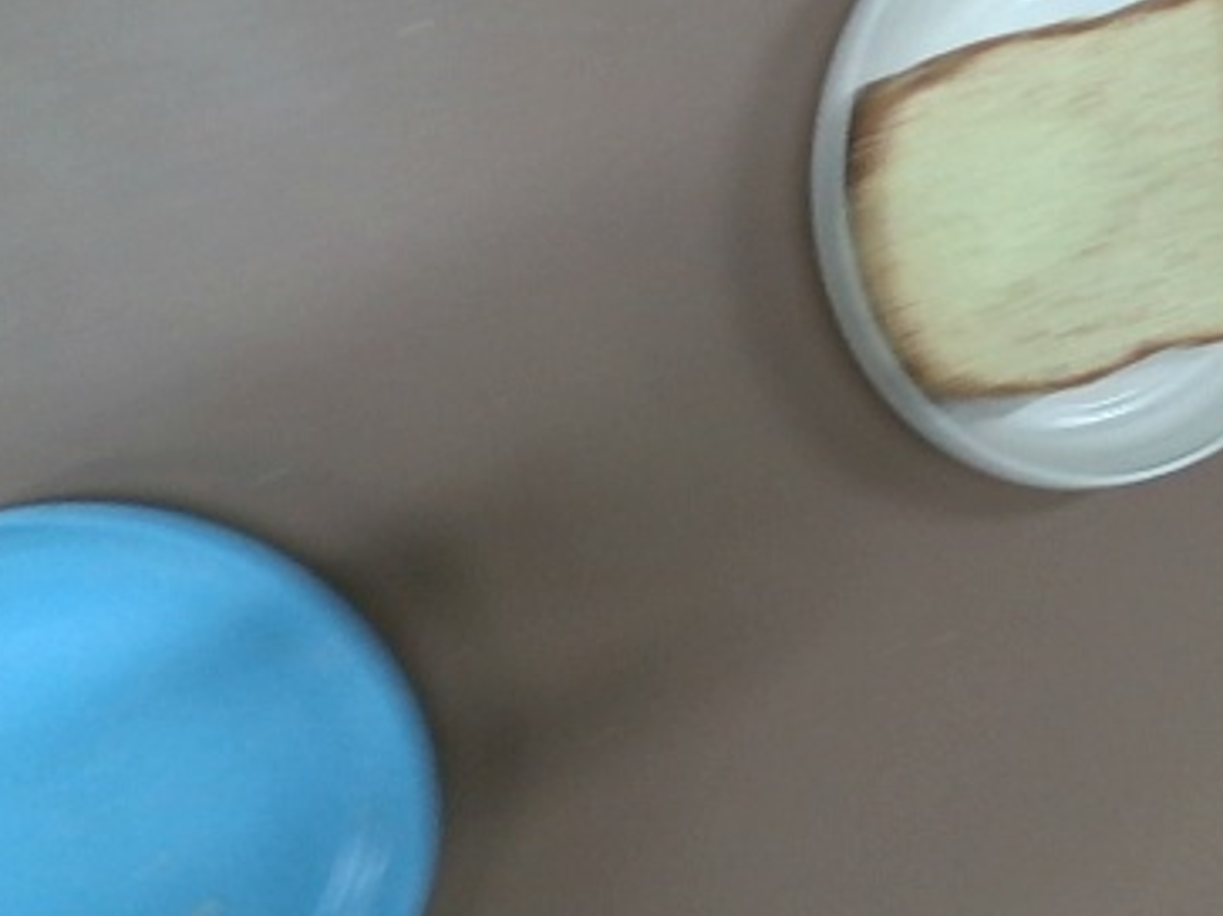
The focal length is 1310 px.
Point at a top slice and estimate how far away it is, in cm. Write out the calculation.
Position in the image: (1052, 186)
Endpoints: (1022, 34), (1115, 368)
Apparent size = √((1115 - 1022)² + (368 - 34)²) = 347 px
Actual size ≈ 10.8 cm
Distance from the camera = focal length · actual size / apparent size = 1310 · 10.8 / 347 = 40.8 cm
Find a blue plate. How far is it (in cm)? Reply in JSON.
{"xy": [55, 718], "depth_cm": 37.8}
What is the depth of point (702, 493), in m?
0.417
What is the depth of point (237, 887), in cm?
39.8
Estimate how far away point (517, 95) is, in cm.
38.2
